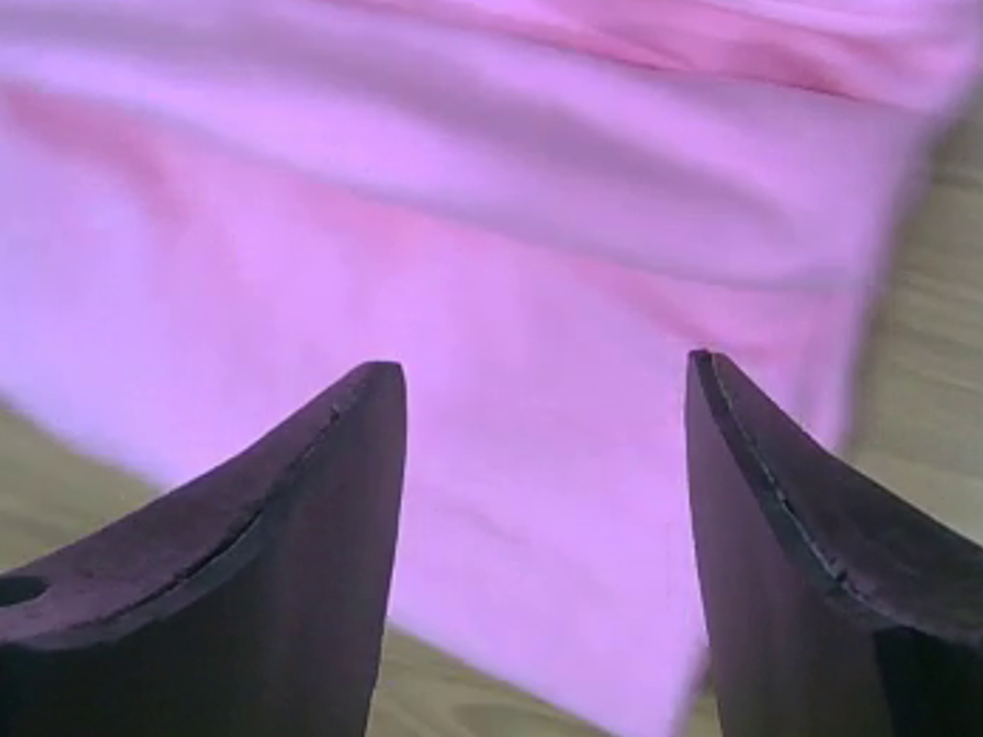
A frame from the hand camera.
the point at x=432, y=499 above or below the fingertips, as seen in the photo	below
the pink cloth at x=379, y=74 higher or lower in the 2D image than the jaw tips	higher
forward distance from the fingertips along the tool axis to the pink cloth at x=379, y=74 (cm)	11.3
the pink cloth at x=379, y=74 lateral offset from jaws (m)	0.041 to the left
